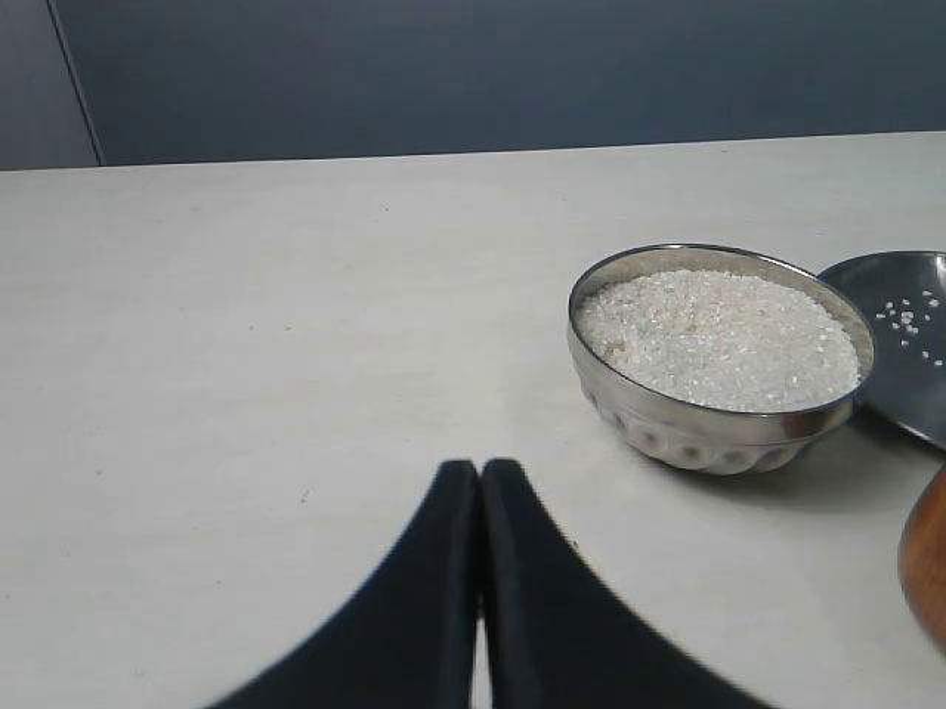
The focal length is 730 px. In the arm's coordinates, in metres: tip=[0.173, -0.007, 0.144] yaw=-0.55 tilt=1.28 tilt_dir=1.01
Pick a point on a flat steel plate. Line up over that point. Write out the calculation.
Flat steel plate: pixel (897, 333)
Spot straight below the gripper: below the image
Error right in the image ≈ 0.250 m
Error up in the image ≈ 0.256 m
Image right, in the arm's axes = (cos(yaw), sin(yaw)) = (cos(-0.55), sin(-0.55)) = (0.853, -0.523)
Image up, in the arm's axes = (-sin(yaw), cos(yaw)) = (0.523, 0.853)
Move = error right · image right + error up · image up = 0.250 · (0.853, -0.523) + 0.256 · (0.523, 0.853) = (0.347, 0.088) m
Goal = tip + move = (0.173, -0.007) + (0.347, 0.088) = (0.520, 0.081) m
Length of the move = √(0.347² + 0.088²) = 0.358 m
Lined up before moving (within 0.02 m)? 0.358 ≥ 0.02, so no
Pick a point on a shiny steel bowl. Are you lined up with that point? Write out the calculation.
Shiny steel bowl: pixel (720, 356)
Spot straight below the gripper: below the image
Error right in the image ≈ 0.115 m
Error up in the image ≈ 0.177 m
Image right, in the arm's axes = (cos(yaw), sin(yaw)) = (cos(-0.55), sin(-0.55)) = (0.853, -0.523)
Image up, in the arm's axes = (-sin(yaw), cos(yaw)) = (0.523, 0.853)
Move = error right · image right + error up · image up = 0.115 · (0.853, -0.523) + 0.177 · (0.523, 0.853) = (0.191, 0.091) m
Goal = tip + move = (0.173, -0.007) + (0.191, 0.091) = (0.364, 0.084) m
Length of the move = √(0.191² + 0.091²) = 0.212 m
Lined up (within 0.02 m)? 0.212 ≥ 0.02, so no
